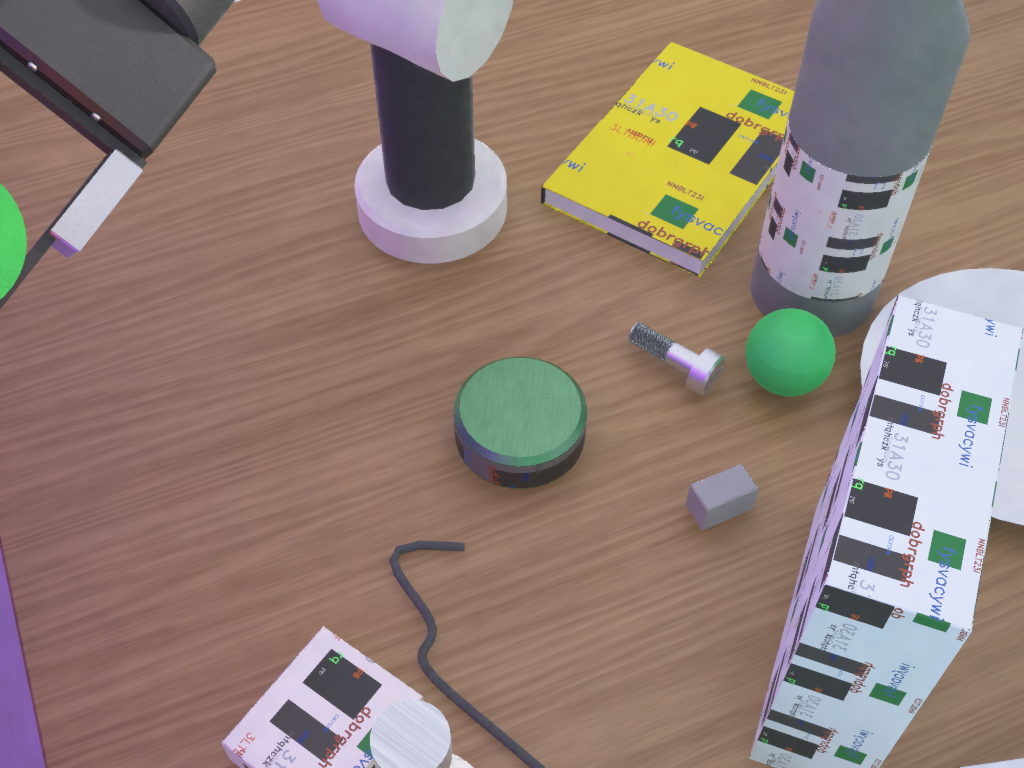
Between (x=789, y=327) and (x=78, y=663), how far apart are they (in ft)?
1.572

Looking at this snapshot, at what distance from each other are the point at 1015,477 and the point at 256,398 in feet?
1.628

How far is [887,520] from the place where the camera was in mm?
547

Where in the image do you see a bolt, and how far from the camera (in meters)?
[681, 358], 0.836 meters

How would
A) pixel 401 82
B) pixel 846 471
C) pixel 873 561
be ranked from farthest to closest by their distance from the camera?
pixel 401 82
pixel 846 471
pixel 873 561

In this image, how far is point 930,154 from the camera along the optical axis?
0.981m

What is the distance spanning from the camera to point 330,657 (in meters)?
0.704

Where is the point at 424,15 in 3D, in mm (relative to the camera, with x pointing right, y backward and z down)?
(-51, -740, -217)

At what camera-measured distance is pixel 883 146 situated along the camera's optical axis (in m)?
0.728

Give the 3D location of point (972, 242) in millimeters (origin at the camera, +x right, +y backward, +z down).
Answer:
(339, -927, -104)

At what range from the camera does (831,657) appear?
575mm

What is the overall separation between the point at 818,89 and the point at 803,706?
0.345 meters

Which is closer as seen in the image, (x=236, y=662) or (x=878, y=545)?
(x=878, y=545)

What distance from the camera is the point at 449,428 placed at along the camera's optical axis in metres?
0.829

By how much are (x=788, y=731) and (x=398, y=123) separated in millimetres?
455

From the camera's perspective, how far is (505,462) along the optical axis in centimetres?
77.5

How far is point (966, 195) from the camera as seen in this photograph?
95.5 cm

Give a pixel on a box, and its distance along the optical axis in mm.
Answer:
[893,542], 541 mm

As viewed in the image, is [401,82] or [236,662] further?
[401,82]
